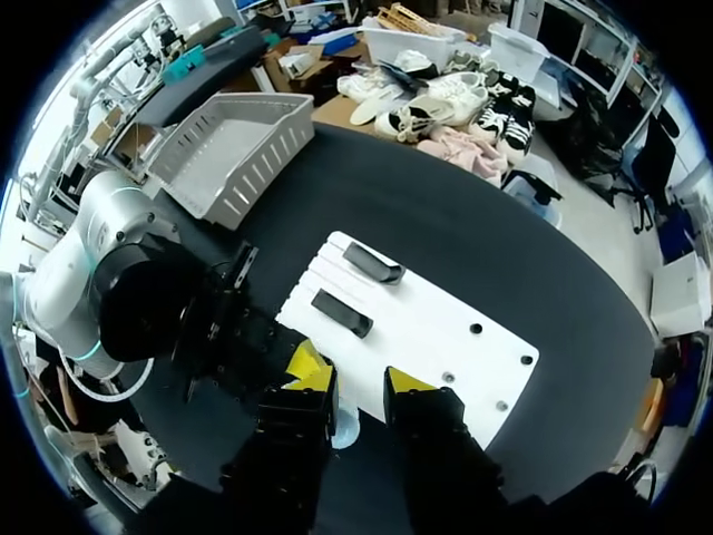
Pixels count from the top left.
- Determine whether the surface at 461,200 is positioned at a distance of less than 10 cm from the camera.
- No.
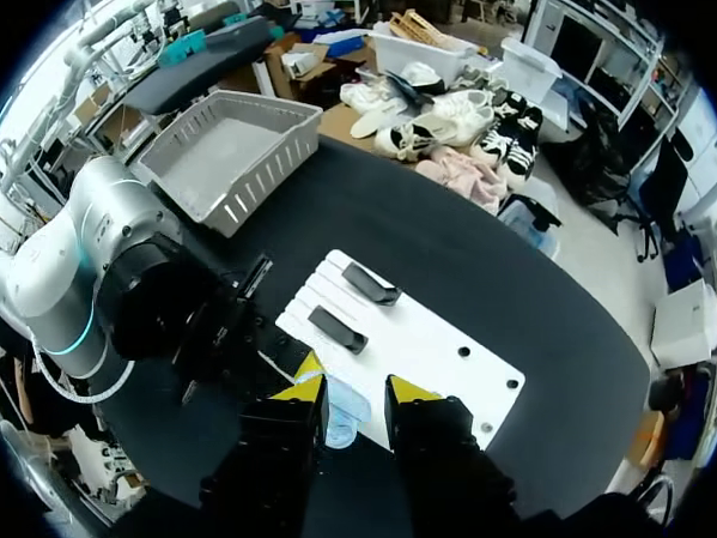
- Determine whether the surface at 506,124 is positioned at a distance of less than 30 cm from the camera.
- No.
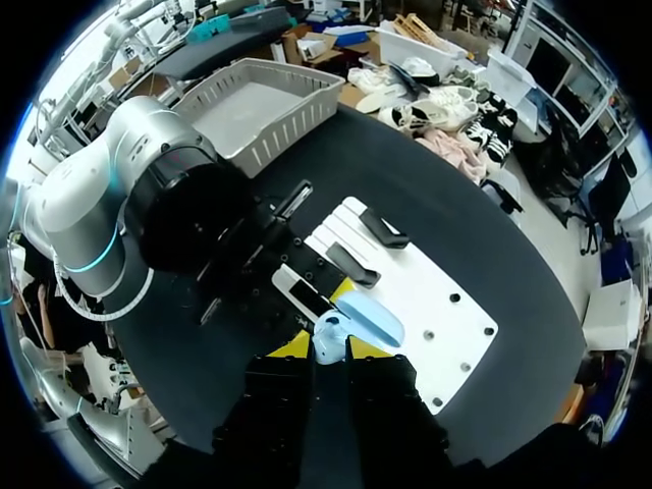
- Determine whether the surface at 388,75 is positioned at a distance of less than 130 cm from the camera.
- Yes.
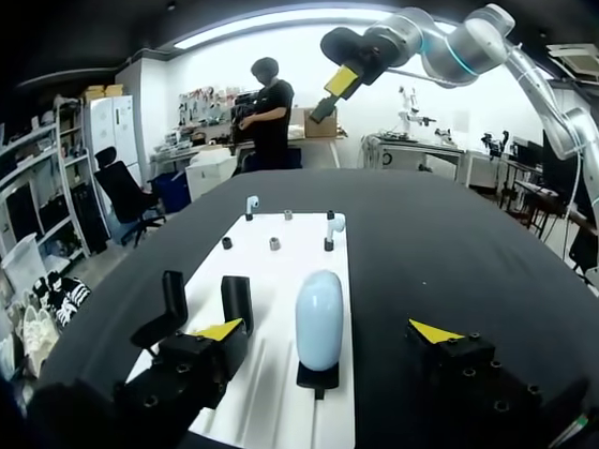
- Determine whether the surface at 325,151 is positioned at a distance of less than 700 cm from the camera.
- Yes.
